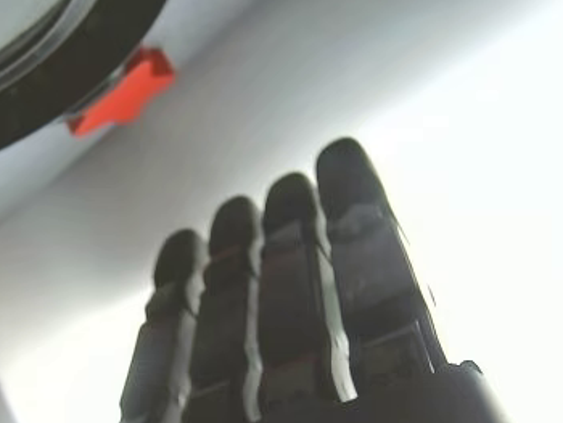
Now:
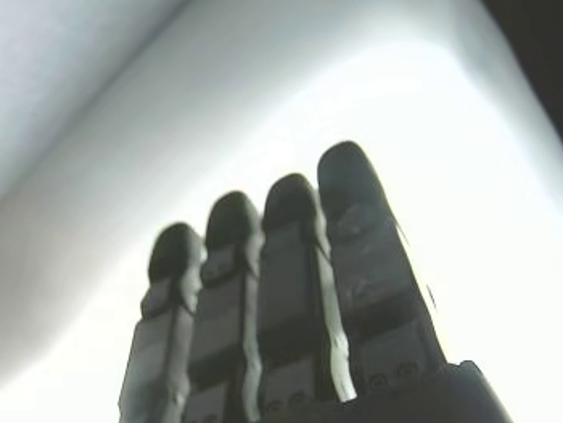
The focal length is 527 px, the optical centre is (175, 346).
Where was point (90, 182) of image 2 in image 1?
[285, 53]
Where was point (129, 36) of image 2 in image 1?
out of view
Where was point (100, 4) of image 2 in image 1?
out of view
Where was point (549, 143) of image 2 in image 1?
out of view
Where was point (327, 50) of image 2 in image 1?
out of view
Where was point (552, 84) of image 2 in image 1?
out of view
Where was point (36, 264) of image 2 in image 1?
[202, 146]
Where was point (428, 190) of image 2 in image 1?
out of view
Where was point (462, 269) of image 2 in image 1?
out of view
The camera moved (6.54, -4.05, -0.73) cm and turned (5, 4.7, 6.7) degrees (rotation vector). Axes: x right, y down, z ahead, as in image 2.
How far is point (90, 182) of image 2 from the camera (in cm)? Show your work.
Same point in image 1: (285, 53)
Lens distortion: small
Without the rotation = (285, 53) rotated by (-5, -4.7, -6.7) degrees = (207, 106)
Disparity in x = 207 − 90 = 117 px
Pixels from centre = 207 − 175 = 32 px
Depth = (focal length × move right − pixels from centre × move ahead) / disparity = (527 × 6.54 − 32 × (-0.73)) / 117 = (3446.58 − (-23.36)) / 117 = 3469.94 / 117 = 29.7 cm
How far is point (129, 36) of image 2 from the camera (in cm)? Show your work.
Same point in image 1: out of view, so can't triangulate
Depth by eye ≈ 24.9 cm
